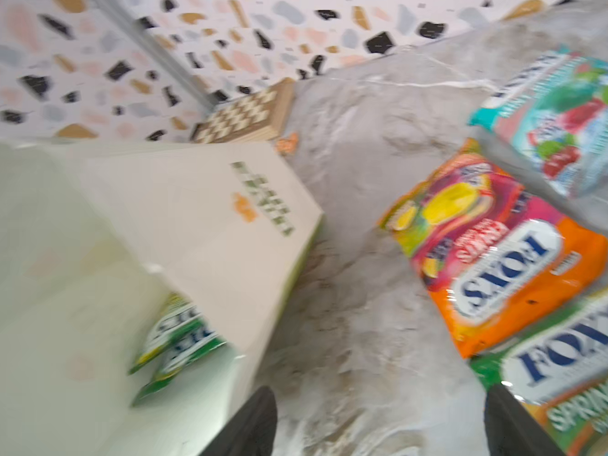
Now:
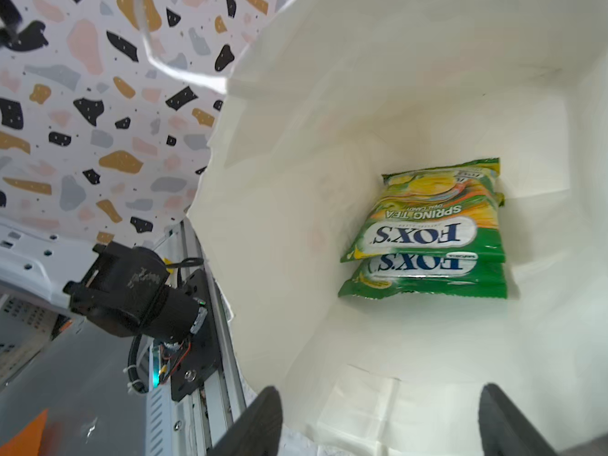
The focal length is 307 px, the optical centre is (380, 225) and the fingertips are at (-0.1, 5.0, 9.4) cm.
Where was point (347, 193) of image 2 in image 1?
[120, 311]
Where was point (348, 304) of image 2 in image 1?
[141, 408]
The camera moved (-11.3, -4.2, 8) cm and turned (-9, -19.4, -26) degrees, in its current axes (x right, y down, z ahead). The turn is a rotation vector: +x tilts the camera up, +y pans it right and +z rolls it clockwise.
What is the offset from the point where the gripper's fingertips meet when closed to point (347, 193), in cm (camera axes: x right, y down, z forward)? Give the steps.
In image 1: (120, 311)
Lens distortion: small
Without the rotation = (120, 311) rotated by (9, 19.4, 26) degrees = (262, 173)
Shift in x = 262 - 347 = -85 px
Pixels from centre = 262 - 380 = -118 px
Depth = (focal length * move right - pixels from centre * move ahead) / shift = (307 * (-11.3) - (-118) * 8) / (-85) = (-3469.1 - (-944)) / (-85) = -2525.1 / (-85) = 29.7 cm
Right of the camera: about -3.2 cm
Down from the camera: about -2.9 cm
From the fingertips = (right, down, depth) - fingertips = (-3.2, -2.9, 29.7) - (-0.1, 5.0, 9.4) = (-3.1, -7.9, 20.3) cm
Between the fingers? no
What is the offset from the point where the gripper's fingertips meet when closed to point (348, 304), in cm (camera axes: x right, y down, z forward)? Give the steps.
In image 1: (141, 408)
Lens distortion: small
Without the rotation = (141, 408) rotated by (9, 19.4, 26) degrees = (250, 249)
Shift in x = 250 - 348 = -98 px
Pixels from centre = 250 - 380 = -130 px
Depth = (focal length * move right - pixels from centre * move ahead) / shift = (307 * (-11.3) - (-130) * 8) / (-98) = (-3469.1 - (-1040)) / (-98) = -2429.1 / (-98) = 24.8 cm
Right of the camera: about -2.5 cm
Down from the camera: about 6.0 cm
From the fingertips = (right, down, depth) - fingertips = (-2.5, 6.0, 24.8) - (-0.1, 5.0, 9.4) = (-2.4, 1.0, 15.4) cm
Between the fingers? no
